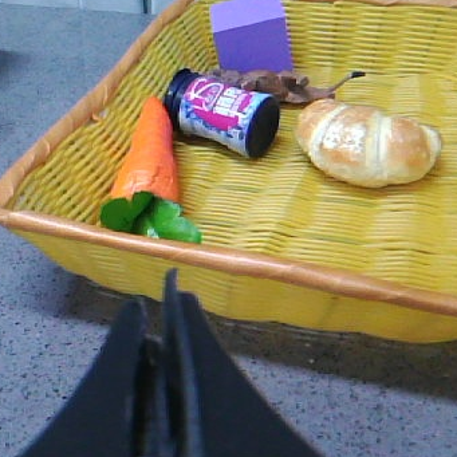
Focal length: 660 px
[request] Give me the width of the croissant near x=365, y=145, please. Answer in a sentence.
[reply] My estimate is 5.4 cm.
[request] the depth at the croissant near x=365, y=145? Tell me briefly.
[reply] Roughly 42.3 cm from the viewpoint.
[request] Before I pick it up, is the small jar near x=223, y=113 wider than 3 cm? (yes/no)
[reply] yes
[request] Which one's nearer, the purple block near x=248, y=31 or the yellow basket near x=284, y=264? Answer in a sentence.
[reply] The nearer one is the yellow basket.
